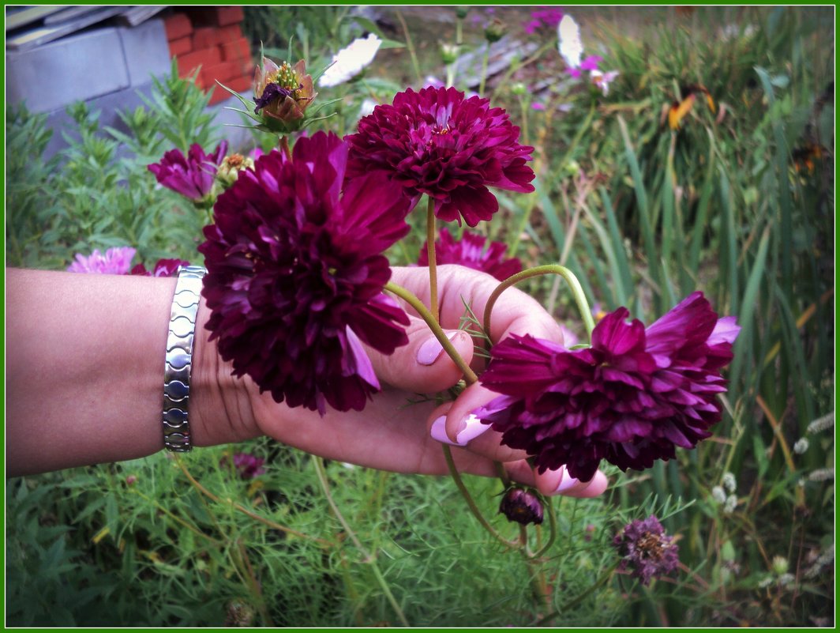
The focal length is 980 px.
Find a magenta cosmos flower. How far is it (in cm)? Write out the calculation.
Position in the image: (304, 276)
Edge pixels: (301, 140), (306, 407)
Size in pixels = sqrt((306 - 301)^2 + (407 - 140)^2) = 267 px
True size ≈ 6.7 cm
Distance = focal length * true size / size in pixels = 980 * 6.7 / 267 = 24.6 cm
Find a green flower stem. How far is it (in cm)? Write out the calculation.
Position in the image: (356, 540)
Edge pixels: (313, 456), (406, 625)
Size in pixels = sqrt((406 - 313)^2 + (625 - 456)^2) = 193 px
True size ≈ 7.1 cm
Distance = focal length * true size / size in pixels = 980 * 7.1 / 193 = 36.1 cm
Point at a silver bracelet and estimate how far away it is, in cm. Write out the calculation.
Position in the image: (180, 359)
Edge pixels: (173, 449), (188, 265)
Size in pixels = sqrt((188 - 173)^2 + (449 - 265)^2) = 185 px
True size ≈ 6.5 cm
Distance = focal length * true size / size in pixels = 980 * 6.5 / 185 = 34.4 cm
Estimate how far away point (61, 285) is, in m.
0.35
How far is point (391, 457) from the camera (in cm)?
36.6
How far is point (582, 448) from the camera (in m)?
0.26
